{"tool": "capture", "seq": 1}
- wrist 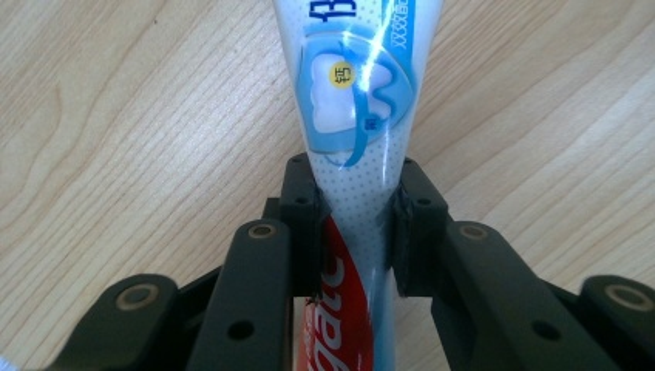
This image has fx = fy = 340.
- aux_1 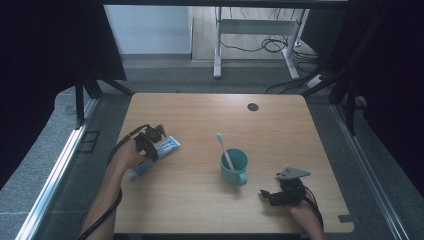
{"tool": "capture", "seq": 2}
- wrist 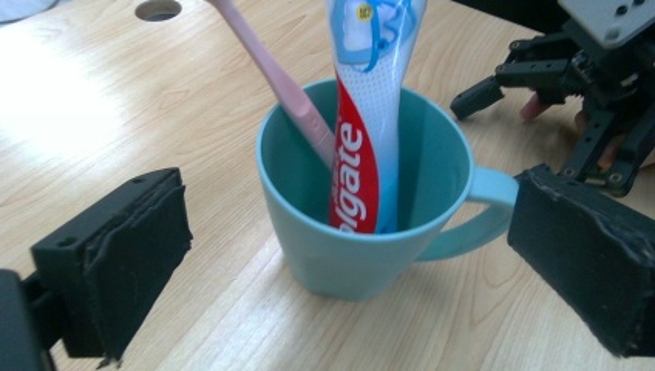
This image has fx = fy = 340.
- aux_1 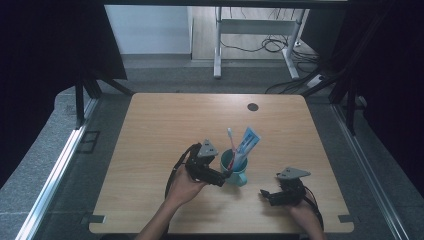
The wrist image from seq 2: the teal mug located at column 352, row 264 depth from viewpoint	131 millimetres
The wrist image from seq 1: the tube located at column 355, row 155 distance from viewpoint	74 millimetres
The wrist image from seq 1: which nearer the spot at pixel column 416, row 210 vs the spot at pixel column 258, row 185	the spot at pixel column 416, row 210
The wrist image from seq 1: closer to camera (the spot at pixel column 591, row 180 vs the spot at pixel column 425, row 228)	the spot at pixel column 425, row 228
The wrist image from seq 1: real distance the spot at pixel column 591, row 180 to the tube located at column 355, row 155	99 millimetres
